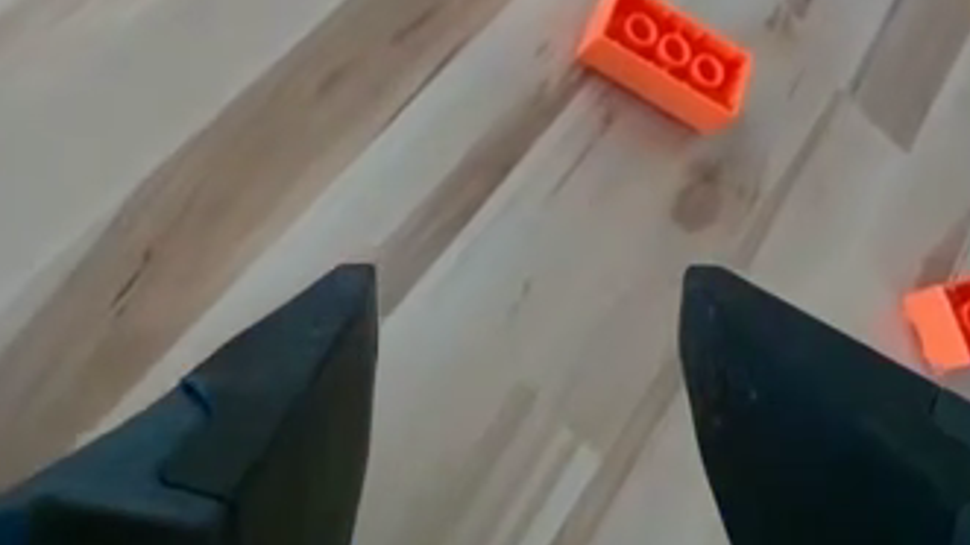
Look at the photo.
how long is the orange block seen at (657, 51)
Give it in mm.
68 mm end to end.
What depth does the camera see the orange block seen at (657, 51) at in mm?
Somewhere near 372 mm.
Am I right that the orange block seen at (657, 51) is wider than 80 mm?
No.
